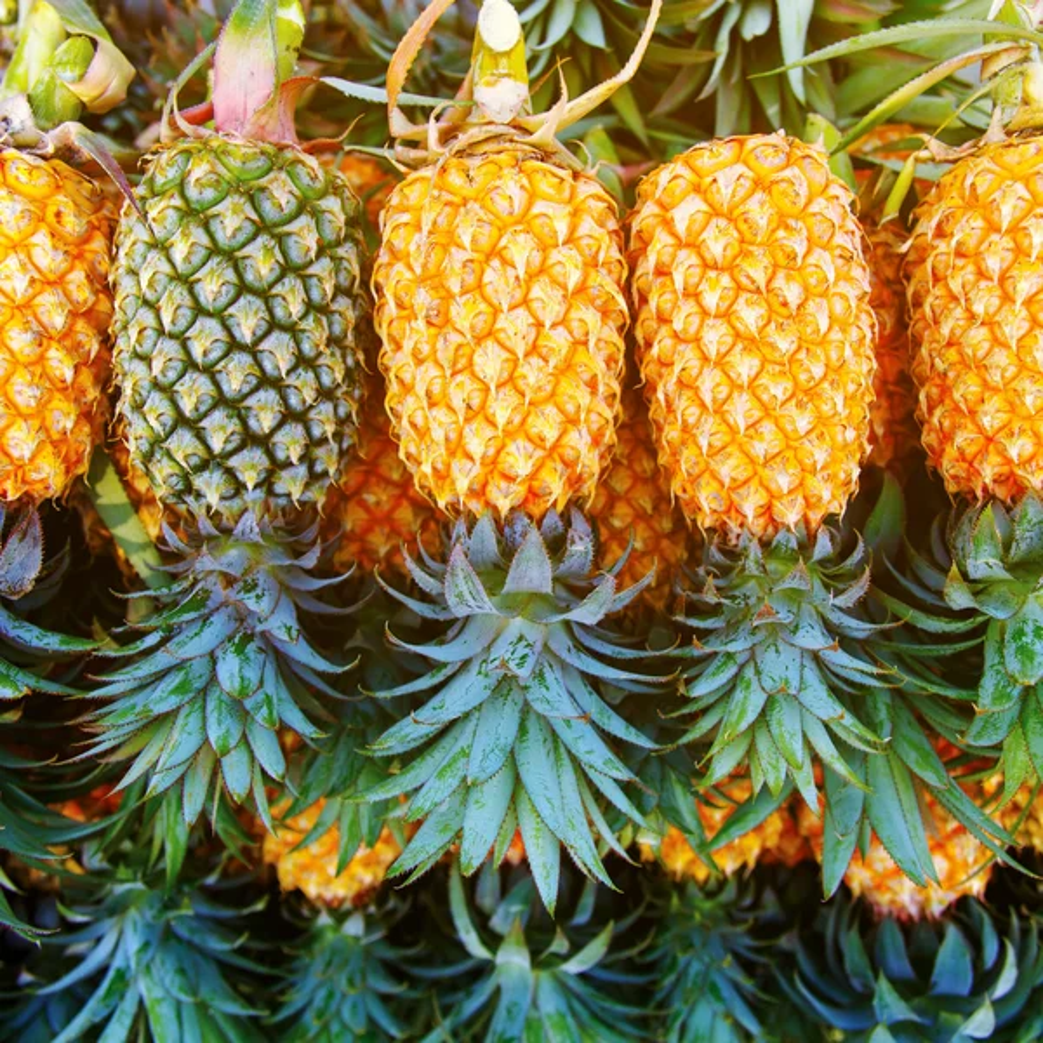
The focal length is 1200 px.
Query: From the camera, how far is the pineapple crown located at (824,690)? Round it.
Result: 47 cm
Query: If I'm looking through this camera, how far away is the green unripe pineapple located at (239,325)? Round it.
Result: 48 cm
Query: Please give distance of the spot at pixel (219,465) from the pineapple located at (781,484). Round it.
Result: 22 cm
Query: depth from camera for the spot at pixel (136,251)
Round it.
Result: 48 cm
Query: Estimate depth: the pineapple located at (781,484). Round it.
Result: 48 cm
